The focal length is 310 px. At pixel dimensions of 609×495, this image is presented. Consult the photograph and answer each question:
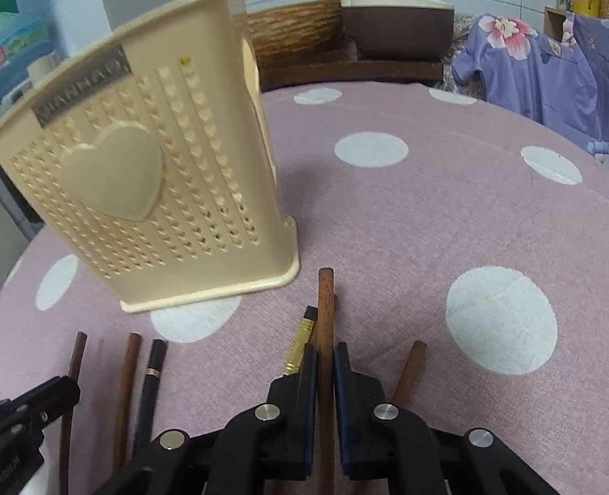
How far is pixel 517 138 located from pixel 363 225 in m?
0.223

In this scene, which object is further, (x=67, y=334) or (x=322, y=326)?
(x=67, y=334)

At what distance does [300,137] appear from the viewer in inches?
12.40

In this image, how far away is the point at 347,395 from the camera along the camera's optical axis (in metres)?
0.080

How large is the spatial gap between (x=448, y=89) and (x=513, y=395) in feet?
2.015

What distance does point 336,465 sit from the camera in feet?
0.346

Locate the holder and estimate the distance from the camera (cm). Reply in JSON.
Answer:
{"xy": [138, 191], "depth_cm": 12.3}

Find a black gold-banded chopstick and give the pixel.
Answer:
(300, 341)

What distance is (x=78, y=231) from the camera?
135 mm

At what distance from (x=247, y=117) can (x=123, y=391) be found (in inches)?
6.27

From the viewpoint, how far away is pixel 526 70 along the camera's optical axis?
41.5cm

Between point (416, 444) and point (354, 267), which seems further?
point (354, 267)

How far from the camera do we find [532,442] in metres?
0.089

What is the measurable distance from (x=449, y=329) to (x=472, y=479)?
0.334 ft

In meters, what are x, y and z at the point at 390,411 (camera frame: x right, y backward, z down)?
(0.022, -0.069, 0.042)

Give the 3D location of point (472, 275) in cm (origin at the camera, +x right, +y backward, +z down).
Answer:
(9.6, -15.9, 1.5)

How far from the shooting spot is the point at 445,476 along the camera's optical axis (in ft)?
0.177

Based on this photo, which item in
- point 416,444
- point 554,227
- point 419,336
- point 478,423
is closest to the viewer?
point 416,444

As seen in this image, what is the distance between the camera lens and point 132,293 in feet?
0.587
